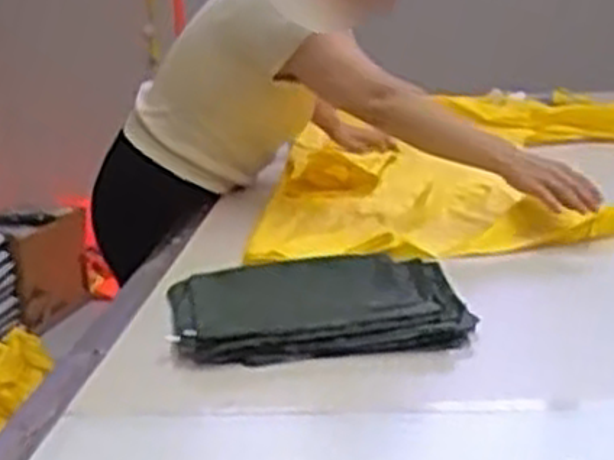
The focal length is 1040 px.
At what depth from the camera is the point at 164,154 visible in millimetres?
1807

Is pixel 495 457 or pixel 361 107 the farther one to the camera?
pixel 361 107

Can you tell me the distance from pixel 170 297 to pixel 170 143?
580 millimetres

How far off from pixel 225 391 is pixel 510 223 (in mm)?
625

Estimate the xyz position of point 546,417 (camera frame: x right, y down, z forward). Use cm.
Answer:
(21.5, 16.8, 91.5)

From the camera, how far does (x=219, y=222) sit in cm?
181.7

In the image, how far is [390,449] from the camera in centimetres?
85.8

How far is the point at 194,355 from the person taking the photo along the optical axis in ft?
3.530

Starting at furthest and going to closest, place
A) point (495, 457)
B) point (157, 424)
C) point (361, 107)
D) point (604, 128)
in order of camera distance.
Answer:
point (604, 128), point (361, 107), point (157, 424), point (495, 457)

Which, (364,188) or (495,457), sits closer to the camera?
(495,457)

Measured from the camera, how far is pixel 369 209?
5.398 feet

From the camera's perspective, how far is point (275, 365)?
3.525ft

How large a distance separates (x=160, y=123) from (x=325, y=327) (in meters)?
0.850

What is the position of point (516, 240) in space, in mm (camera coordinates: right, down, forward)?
(304, 16, 1502)

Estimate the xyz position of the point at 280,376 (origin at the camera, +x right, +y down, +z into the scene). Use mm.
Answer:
(-28, 152, 1061)

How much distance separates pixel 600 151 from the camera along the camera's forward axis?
2.043 metres

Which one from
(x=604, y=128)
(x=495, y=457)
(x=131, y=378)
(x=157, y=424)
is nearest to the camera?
(x=495, y=457)

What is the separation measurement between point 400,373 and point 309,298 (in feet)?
0.673

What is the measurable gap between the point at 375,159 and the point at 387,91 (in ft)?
1.318

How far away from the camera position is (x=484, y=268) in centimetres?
135.0

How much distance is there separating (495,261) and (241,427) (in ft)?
1.849

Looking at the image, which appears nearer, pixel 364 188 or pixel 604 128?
pixel 364 188

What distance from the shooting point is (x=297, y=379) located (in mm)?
1057
